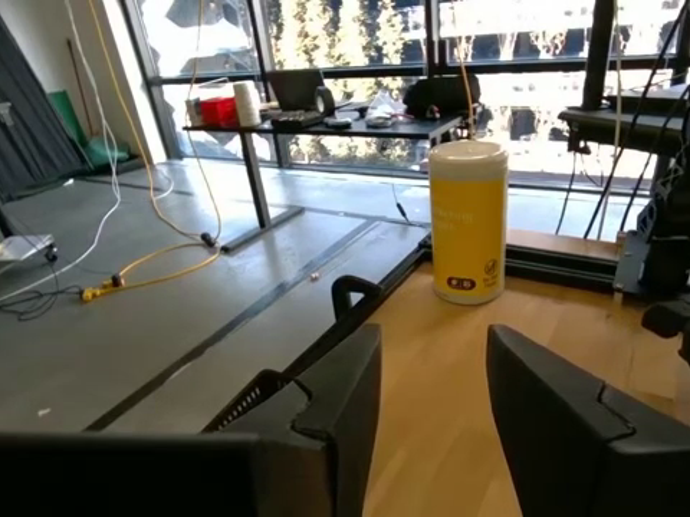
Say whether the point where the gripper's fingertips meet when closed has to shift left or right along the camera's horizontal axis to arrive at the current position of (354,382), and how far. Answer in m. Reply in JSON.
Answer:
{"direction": "left", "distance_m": 0.019}

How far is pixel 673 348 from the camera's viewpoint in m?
0.517

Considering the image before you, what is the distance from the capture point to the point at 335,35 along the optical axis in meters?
3.486

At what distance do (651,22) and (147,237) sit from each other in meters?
3.319

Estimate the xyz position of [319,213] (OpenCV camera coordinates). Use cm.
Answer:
(-17.0, -32.3, 336.5)

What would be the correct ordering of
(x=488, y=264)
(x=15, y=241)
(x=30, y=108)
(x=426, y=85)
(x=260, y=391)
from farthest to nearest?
(x=30, y=108)
(x=15, y=241)
(x=426, y=85)
(x=488, y=264)
(x=260, y=391)

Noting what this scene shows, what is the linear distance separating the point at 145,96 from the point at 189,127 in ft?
7.739

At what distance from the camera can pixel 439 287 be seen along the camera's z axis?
2.215 feet

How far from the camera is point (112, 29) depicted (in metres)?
4.243

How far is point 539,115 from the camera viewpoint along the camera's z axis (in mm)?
2939

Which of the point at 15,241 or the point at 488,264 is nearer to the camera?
the point at 488,264

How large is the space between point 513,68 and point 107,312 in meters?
2.770

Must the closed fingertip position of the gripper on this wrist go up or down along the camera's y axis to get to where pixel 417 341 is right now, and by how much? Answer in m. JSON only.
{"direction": "down", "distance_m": 0.087}

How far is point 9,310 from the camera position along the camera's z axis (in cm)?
261.9

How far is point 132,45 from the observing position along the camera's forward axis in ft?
14.578

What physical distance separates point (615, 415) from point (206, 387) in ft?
6.349

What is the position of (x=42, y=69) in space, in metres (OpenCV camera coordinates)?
(-2.539, -1.597, 4.173)

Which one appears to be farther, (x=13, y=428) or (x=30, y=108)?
(x=30, y=108)

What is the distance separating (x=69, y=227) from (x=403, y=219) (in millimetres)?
2487

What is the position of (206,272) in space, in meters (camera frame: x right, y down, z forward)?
(-0.786, 0.079, 2.754)

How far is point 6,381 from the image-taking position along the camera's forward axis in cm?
205.4

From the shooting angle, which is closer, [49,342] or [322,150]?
[49,342]

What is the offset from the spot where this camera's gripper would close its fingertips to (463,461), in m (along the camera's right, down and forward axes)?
(0.091, 0.172, 0.319)

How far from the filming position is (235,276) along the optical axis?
267.6 centimetres

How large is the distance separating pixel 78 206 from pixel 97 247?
1071 mm

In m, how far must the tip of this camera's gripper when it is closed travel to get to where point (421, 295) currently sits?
0.593

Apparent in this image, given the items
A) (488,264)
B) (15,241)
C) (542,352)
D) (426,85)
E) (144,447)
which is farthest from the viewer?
(15,241)
